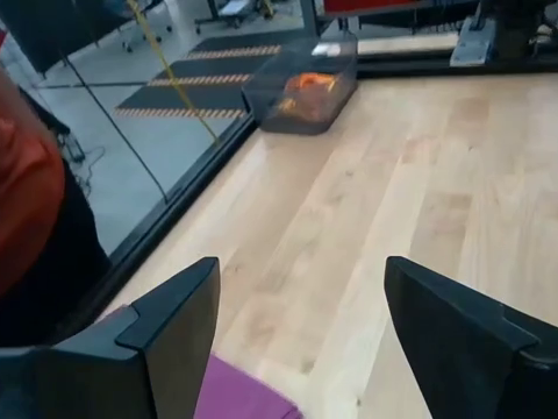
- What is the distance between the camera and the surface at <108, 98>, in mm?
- The depth is 3590 mm.
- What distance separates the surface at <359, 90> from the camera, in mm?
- Estimated at 669 mm.
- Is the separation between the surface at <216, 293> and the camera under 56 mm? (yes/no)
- No
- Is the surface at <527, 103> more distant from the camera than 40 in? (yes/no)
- No
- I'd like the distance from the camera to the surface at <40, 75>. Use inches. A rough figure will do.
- It's roughly 178 in from the lens.
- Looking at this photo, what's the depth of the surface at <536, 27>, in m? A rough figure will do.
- It's 0.55 m away.
